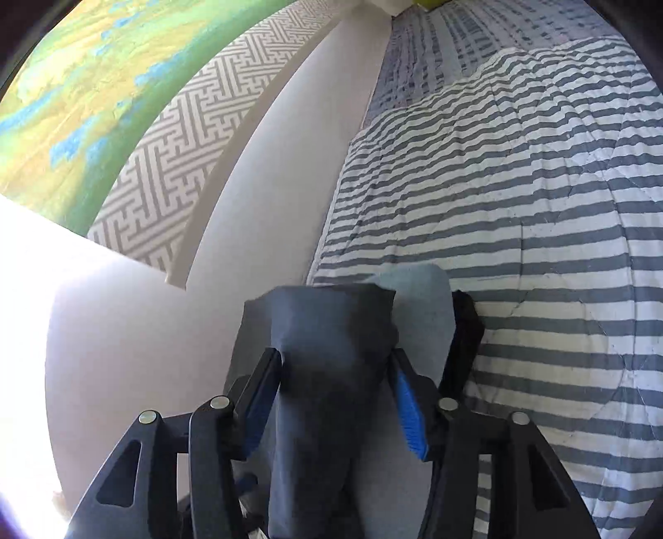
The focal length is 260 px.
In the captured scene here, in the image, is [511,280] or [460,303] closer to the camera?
[511,280]

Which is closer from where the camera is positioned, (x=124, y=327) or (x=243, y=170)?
(x=124, y=327)

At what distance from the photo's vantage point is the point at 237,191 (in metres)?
0.352

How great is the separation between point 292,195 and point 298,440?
38.2 cm

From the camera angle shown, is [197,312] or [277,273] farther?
[277,273]

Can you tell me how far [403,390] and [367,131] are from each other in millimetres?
471

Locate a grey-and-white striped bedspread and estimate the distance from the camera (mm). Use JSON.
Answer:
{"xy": [517, 248], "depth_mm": 150}

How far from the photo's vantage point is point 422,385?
8.5 cm

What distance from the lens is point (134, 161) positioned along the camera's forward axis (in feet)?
0.789

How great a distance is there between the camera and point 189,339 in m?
0.318

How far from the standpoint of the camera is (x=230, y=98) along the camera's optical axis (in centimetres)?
30.4

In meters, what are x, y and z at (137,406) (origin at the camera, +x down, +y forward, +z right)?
(0.176, 0.263, -0.285)

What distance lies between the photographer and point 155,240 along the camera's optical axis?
0.256m

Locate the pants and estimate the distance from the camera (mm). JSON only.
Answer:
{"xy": [331, 331], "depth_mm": 104}

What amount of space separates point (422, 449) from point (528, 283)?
0.140m

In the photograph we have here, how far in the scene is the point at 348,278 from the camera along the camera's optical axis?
319 mm

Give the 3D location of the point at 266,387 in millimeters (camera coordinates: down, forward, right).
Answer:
(40, 93, -26)

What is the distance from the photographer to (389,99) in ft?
1.297

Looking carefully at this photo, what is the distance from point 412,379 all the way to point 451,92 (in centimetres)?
37.0
